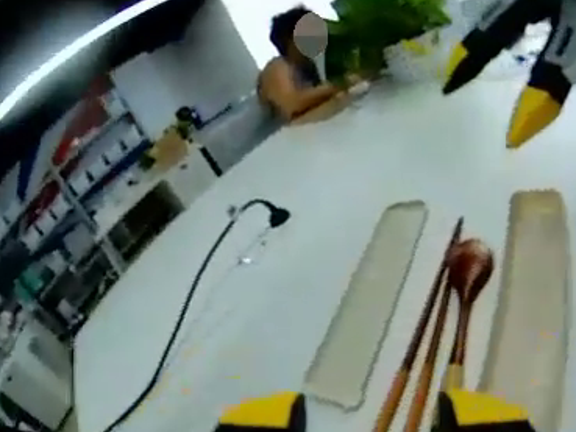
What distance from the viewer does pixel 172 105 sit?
455.4 centimetres

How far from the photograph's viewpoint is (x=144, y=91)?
433.8 cm

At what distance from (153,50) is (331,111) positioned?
4.671m

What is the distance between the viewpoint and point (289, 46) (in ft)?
4.262

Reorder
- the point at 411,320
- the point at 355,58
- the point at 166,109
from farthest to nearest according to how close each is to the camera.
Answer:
the point at 166,109 → the point at 355,58 → the point at 411,320

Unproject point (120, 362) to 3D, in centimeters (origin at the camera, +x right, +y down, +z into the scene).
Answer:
(-31.1, 23.7, 48.1)

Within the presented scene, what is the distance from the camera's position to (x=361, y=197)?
44.4 centimetres

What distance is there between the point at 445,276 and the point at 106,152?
4.841m

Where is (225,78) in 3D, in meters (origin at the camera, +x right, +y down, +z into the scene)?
(-1.021, -2.022, 4.537)

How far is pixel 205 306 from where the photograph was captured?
45.0cm

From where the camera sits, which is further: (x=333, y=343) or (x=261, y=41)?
(x=261, y=41)

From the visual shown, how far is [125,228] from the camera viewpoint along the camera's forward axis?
3.279 m

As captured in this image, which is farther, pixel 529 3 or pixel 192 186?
pixel 192 186

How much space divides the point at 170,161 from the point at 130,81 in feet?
8.407

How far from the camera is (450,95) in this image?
0.609m

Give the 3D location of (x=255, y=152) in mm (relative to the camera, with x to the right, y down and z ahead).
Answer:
(-115, -212, 1078)

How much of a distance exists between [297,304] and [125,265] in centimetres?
359.2

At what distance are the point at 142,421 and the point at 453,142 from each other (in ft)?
1.905

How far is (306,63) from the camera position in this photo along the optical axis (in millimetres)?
1363

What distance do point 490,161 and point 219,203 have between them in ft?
2.097

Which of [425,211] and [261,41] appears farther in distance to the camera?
[261,41]

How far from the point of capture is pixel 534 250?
0.211 meters

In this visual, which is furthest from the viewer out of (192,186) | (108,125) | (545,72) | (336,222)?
(108,125)
